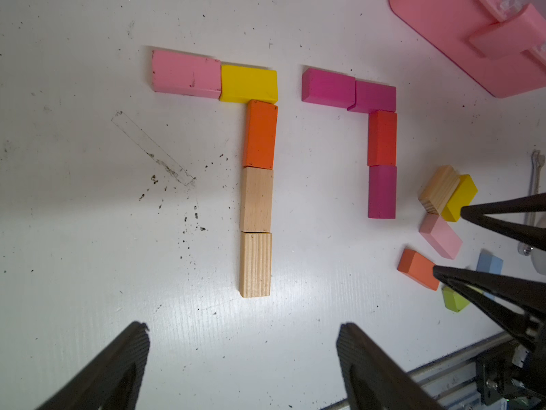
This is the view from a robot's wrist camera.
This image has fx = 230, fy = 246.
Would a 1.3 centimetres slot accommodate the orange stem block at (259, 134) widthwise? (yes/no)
no

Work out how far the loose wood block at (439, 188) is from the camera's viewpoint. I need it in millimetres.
It's roughly 299 millimetres from the lens.

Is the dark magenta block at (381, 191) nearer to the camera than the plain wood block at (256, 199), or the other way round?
That's the plain wood block.

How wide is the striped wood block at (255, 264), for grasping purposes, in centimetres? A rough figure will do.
Looks like 3 centimetres.

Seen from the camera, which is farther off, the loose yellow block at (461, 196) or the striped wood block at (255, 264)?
The loose yellow block lies farther out.

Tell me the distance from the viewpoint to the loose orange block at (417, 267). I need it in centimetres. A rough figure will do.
29 centimetres, roughly.

